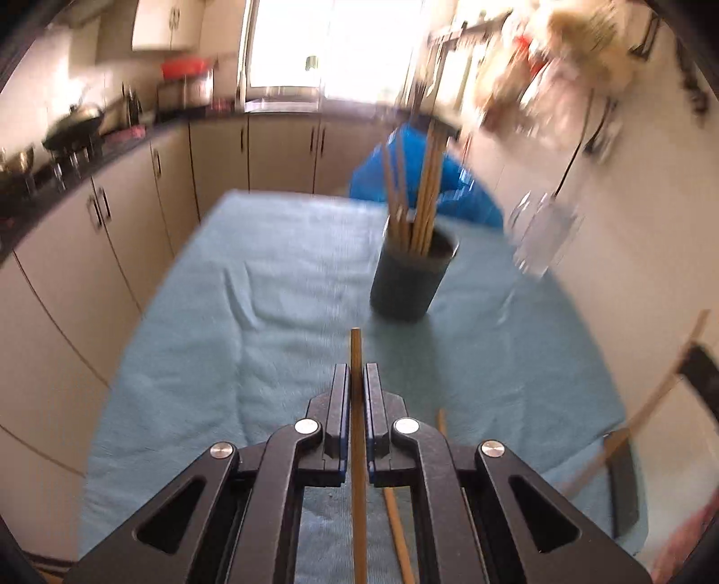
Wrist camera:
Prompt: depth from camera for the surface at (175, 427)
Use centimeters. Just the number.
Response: 18.8

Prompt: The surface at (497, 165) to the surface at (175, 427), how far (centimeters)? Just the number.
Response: 116.5

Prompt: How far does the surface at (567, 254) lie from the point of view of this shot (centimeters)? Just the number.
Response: 55.7

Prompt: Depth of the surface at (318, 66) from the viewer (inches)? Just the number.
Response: 46.1

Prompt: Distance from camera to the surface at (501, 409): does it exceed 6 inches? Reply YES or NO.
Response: YES

